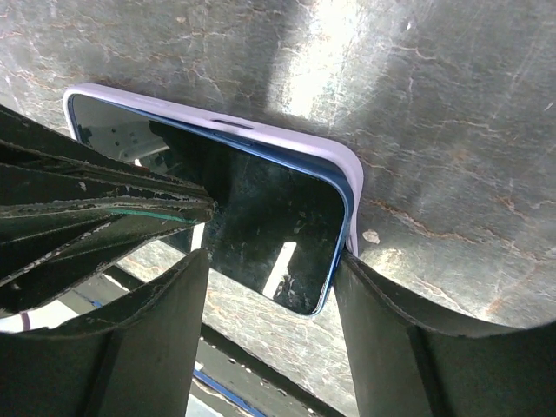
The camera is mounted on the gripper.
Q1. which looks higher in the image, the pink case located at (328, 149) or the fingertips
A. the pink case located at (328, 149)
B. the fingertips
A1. A

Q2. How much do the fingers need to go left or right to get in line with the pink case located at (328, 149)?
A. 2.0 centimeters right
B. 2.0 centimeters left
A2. A

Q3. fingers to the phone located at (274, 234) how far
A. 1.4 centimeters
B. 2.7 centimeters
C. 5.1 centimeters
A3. A

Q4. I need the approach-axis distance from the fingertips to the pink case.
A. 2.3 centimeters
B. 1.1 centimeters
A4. B

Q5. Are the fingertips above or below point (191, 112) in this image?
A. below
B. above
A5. A

